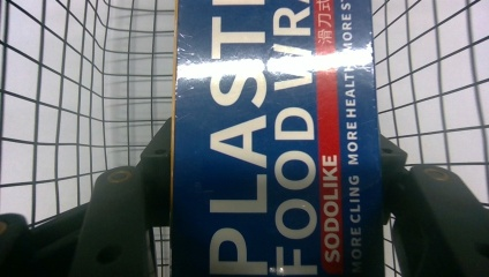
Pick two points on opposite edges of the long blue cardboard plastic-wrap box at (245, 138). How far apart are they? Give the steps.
True size ≈ 5.4 cm
Edge pixels: (174, 138), (377, 138)
Apparent size = 377 - 174 = 203 px
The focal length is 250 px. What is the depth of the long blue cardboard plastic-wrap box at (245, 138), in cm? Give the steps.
Depth = focal length × true size / apparent size = 250 × 5.4 / 203 = 6.7 cm
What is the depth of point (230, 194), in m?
0.065
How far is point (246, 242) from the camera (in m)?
0.064
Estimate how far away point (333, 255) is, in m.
0.063
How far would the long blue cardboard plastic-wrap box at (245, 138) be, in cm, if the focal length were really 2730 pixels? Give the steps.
Depth = focal length × true size / apparent size = 2730 × 5.4 / 203 = 72.6 cm
